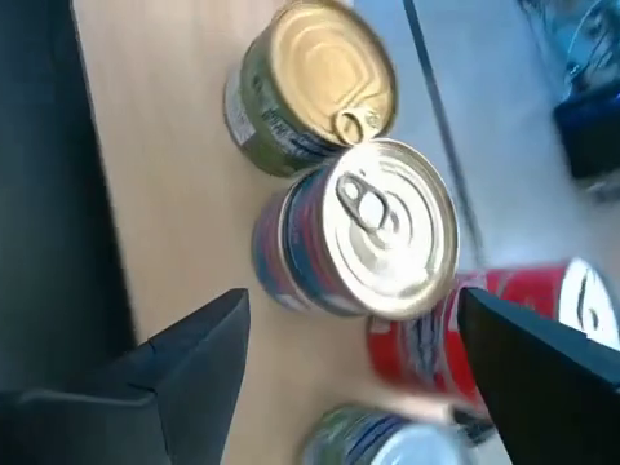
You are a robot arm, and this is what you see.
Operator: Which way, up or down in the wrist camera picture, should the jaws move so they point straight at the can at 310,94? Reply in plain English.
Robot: Camera frame says up.
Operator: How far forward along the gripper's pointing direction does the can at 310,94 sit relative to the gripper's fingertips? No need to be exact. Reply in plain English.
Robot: About 5 inches along the axis.
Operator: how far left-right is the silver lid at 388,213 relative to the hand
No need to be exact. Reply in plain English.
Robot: I'd say 1 inch to the right.
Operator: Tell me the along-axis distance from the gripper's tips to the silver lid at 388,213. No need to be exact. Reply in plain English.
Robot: 4 inches forward.
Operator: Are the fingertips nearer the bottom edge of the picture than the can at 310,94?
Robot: Yes.
